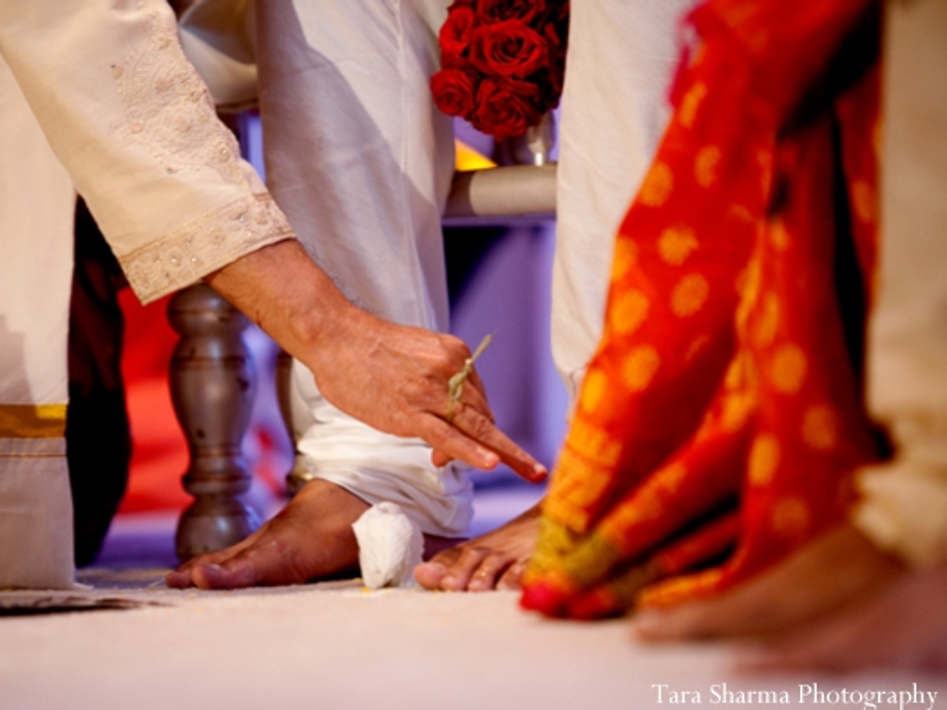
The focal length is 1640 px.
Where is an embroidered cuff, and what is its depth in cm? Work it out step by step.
Position in the image: (205, 245)
Endpoints: (129, 281), (279, 211)
Size in the image = √((279 − 129)² + (281 − 211)²) = 166 px
True size ≈ 10.8 cm
Distance from the camera = focal length × true size ÷ size in the image = 1640 × 10.8 ÷ 166 = 106.7 cm
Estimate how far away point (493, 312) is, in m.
1.882
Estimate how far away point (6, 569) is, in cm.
114.6
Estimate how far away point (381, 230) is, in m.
1.256
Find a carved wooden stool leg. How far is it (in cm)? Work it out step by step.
Position in the image: (212, 419)
Endpoints: (201, 285), (216, 546)
Size in the image = √((216 − 201)² + (546 − 285)²) = 261 px
True size ≈ 22.5 cm
Distance from the camera = focal length × true size ÷ size in the image = 1640 × 22.5 ÷ 261 = 141.4 cm
